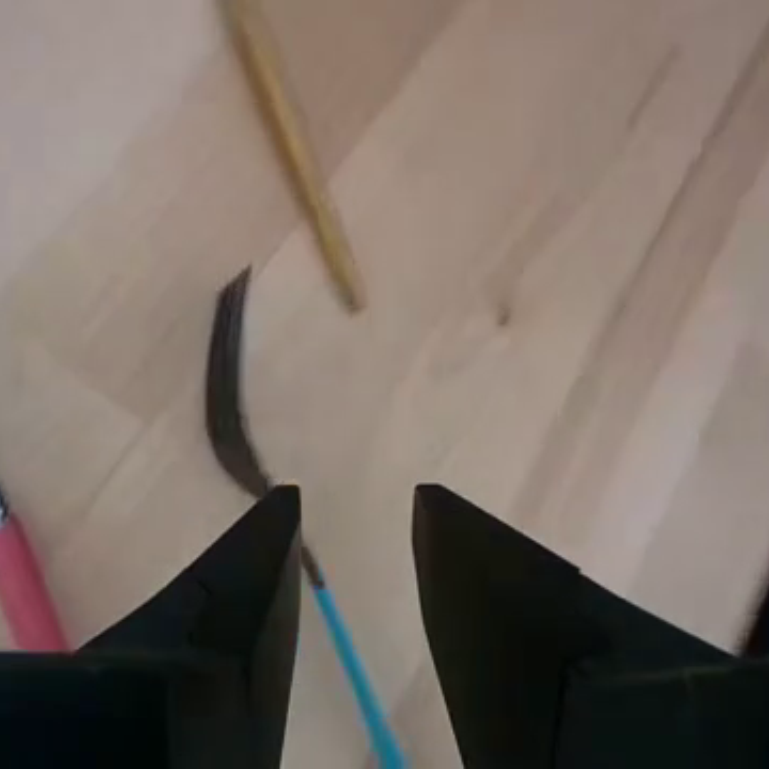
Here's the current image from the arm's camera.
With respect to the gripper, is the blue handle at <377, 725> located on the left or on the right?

right

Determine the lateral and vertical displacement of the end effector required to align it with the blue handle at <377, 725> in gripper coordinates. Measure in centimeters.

1.2 cm right, 8.4 cm down

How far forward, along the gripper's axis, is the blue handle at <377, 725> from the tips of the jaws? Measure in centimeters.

3.9 cm

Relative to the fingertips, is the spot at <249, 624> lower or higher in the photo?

lower

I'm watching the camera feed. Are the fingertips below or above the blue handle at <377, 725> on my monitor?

above

